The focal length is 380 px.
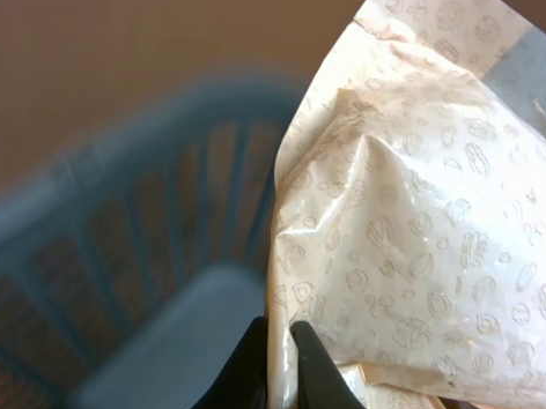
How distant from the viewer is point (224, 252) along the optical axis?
447 millimetres

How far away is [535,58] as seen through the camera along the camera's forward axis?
0.12 metres

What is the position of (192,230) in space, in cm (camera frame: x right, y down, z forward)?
(-7.7, 2.5, 36.5)

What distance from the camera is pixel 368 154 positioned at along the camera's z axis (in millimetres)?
94

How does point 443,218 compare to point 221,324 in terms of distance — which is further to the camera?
point 221,324

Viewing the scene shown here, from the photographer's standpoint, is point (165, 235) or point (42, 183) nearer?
point (42, 183)

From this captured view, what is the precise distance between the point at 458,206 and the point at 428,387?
46 mm

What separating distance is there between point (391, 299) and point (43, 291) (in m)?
0.25

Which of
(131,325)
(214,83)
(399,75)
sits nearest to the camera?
(399,75)

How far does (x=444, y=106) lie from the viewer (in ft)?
0.35

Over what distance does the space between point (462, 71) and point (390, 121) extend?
49 millimetres

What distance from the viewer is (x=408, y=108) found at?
0.344 ft

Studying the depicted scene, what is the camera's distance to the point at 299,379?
0.213ft

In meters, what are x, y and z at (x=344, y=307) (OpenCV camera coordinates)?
(0.017, 0.025, 0.089)

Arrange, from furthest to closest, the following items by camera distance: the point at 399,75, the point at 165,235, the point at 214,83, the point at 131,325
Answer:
the point at 131,325 → the point at 165,235 → the point at 214,83 → the point at 399,75

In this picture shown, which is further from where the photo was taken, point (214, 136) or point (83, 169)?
point (214, 136)

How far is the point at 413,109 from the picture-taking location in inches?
4.12

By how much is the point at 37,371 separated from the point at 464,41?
0.37 meters

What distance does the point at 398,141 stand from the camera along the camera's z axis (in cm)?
9.6

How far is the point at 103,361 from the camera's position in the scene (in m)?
0.38

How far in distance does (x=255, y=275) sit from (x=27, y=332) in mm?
246

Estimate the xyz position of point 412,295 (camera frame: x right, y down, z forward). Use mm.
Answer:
(34, 22, 91)

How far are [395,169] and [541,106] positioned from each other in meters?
0.07
